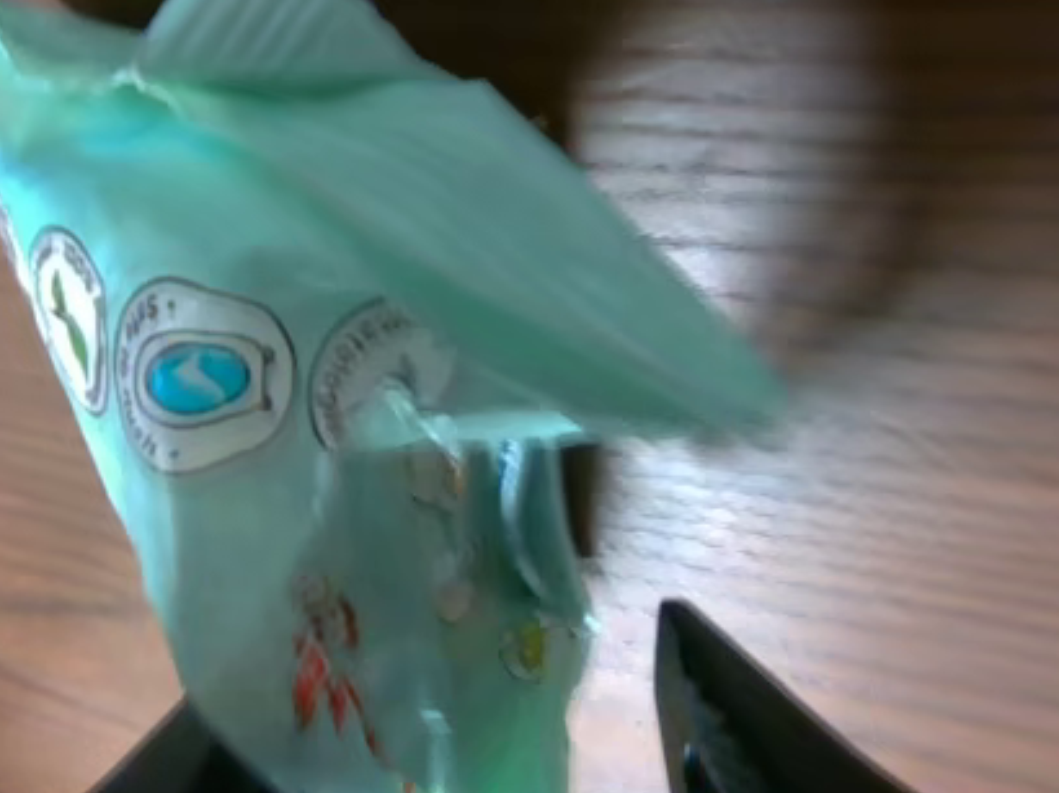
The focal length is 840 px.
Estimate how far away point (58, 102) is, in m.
0.062
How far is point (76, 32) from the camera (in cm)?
6.4
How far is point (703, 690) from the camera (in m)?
0.074
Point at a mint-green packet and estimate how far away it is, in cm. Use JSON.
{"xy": [357, 311], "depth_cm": 5.4}
